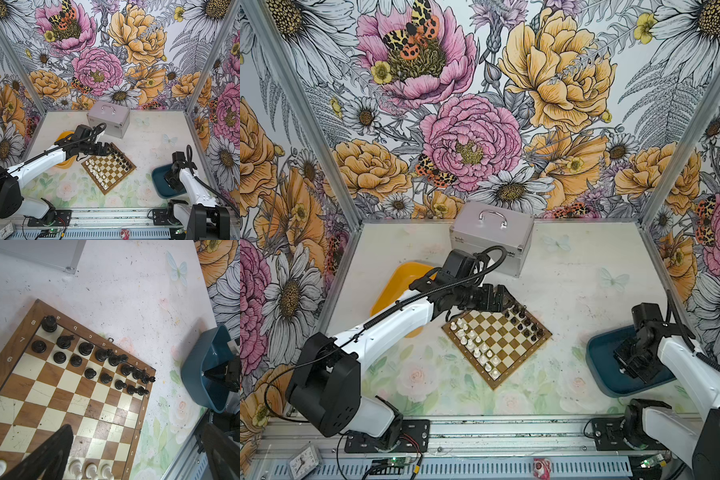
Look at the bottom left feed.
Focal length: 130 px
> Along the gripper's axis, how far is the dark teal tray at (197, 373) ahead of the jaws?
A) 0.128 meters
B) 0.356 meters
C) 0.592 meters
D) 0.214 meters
D)
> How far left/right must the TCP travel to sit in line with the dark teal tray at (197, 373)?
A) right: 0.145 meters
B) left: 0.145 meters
A)
